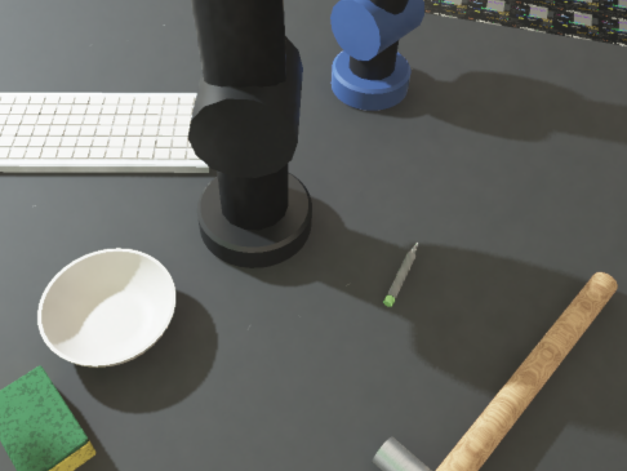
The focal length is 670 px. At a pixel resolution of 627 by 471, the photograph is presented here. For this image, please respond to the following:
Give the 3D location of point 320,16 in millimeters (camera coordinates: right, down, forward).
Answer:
(11, -325, 977)

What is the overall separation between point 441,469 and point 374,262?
8.81 inches

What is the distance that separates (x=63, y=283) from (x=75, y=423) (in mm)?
152

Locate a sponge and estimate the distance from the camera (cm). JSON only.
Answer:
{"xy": [38, 430], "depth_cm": 54.8}

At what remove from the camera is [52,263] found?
0.691 m

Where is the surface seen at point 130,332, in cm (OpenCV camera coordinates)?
(-17.6, 9.3, 64.0)

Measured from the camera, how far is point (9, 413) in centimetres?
55.6

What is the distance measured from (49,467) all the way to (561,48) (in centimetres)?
82.5

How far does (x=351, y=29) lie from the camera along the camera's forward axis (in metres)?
0.776

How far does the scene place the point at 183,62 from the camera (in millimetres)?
902

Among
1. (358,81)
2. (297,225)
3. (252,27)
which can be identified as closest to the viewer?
(252,27)

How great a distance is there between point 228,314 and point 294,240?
100mm

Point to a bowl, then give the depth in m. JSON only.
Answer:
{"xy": [106, 307], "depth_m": 0.656}

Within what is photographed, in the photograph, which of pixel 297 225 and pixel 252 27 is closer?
pixel 252 27

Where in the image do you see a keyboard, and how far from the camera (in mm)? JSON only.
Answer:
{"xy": [58, 133], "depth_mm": 787}

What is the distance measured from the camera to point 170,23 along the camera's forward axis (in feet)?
3.140

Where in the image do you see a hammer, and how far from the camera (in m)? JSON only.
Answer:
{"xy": [496, 416], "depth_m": 0.580}

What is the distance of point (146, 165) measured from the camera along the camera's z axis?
76.4 cm

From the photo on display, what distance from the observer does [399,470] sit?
0.550m

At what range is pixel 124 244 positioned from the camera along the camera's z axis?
709 millimetres
